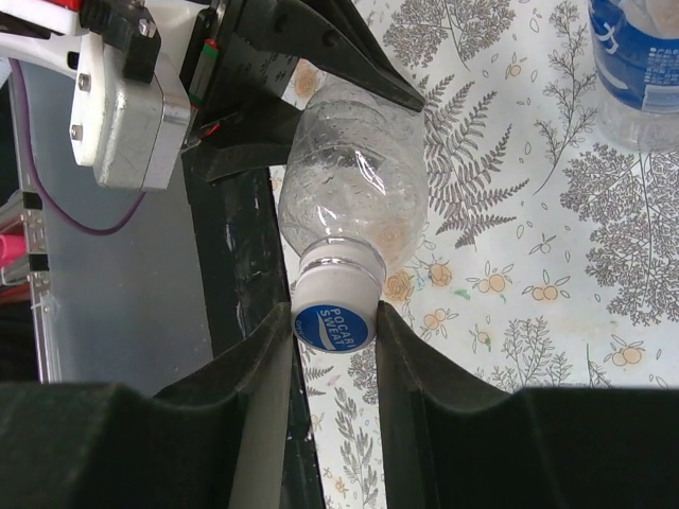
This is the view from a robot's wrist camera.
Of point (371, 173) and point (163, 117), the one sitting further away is point (371, 173).
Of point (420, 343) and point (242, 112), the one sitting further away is point (242, 112).
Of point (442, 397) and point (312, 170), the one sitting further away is point (312, 170).
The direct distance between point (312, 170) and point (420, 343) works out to 9.2 centimeters.
